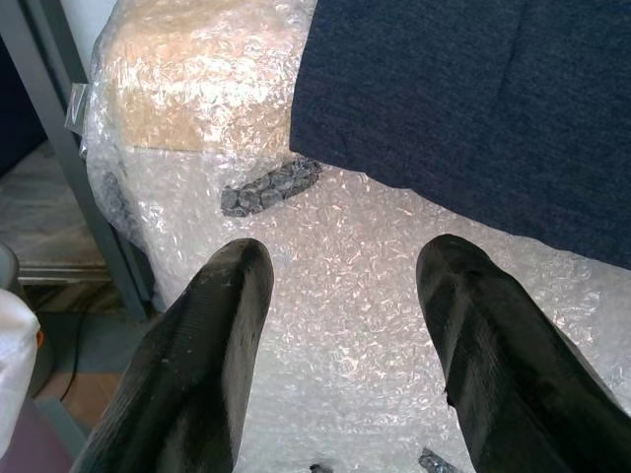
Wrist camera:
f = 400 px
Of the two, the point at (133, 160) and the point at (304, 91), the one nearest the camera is the point at (304, 91).
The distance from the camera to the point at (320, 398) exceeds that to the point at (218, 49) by 9.4 cm.
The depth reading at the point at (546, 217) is 16.5 cm.
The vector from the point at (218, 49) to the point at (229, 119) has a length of 2.9 cm.
